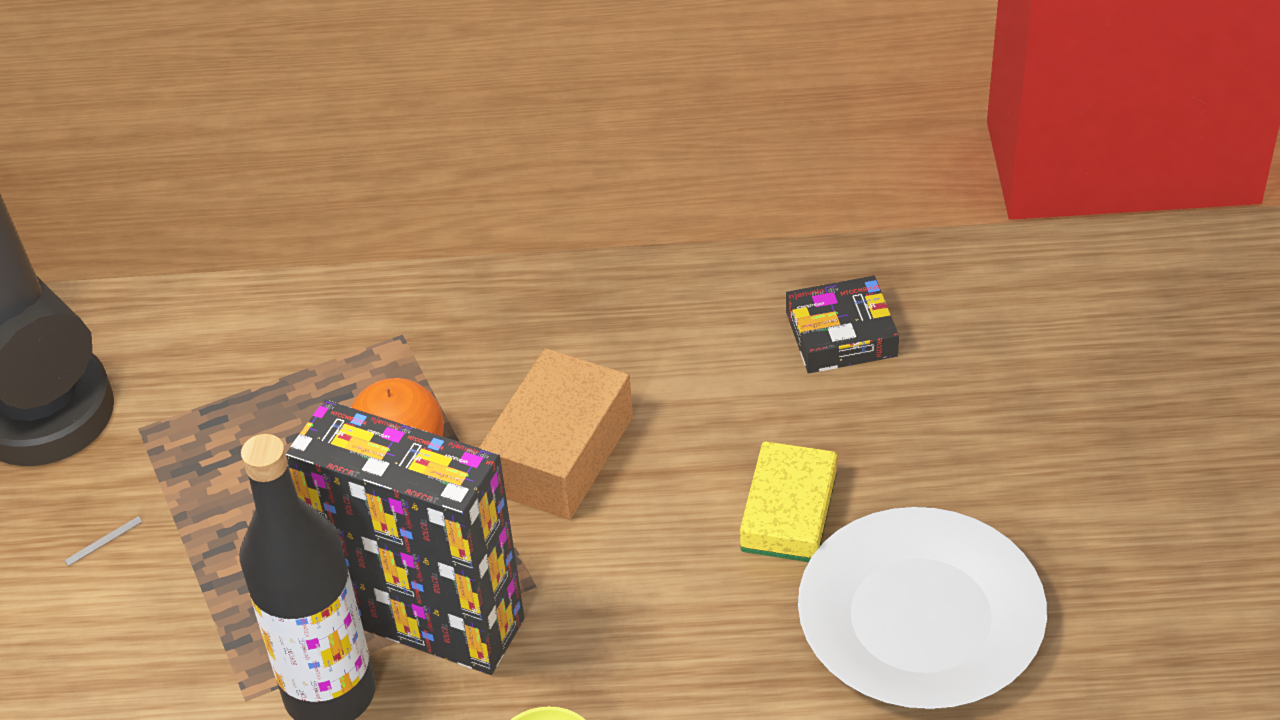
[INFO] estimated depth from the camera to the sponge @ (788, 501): 1.8 meters
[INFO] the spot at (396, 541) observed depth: 1.6 meters
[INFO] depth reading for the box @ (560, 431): 1.8 meters
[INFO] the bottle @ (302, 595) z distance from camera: 1.6 meters
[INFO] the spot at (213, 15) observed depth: 3.8 meters
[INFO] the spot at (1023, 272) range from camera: 2.0 meters
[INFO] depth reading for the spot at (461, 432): 1.9 meters
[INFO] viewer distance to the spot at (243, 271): 2.1 meters
